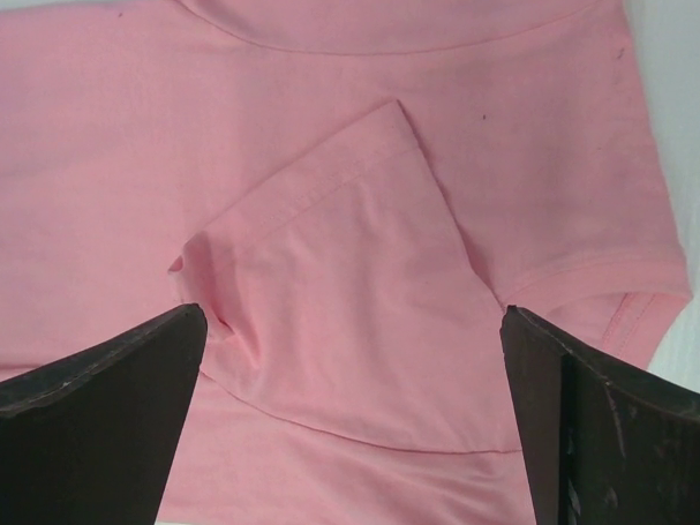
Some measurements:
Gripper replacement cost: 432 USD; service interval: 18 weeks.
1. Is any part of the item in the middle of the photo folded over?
Yes, part of it is folded over.
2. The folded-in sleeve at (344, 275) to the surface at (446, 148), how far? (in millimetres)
82 millimetres
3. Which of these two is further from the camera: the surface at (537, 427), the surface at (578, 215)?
the surface at (578, 215)
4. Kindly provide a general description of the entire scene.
A pink fabric garment with stitched seams is spread over a pale surface and fills most of the view. A section with a hemmed edge is laid over the middle of it. Two dark gripper fingers extend into the view from the lower left and lower right.
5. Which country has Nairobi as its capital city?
Nairobi is the capital city of Kenya.
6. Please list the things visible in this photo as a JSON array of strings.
["pink fabric garment", "two dark gripper fingers", "pale surface"]
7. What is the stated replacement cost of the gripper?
The stated replacement cost of the gripper is 432 USD.
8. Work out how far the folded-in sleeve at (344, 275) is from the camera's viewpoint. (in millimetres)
256 millimetres
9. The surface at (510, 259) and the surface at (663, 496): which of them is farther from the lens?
the surface at (510, 259)
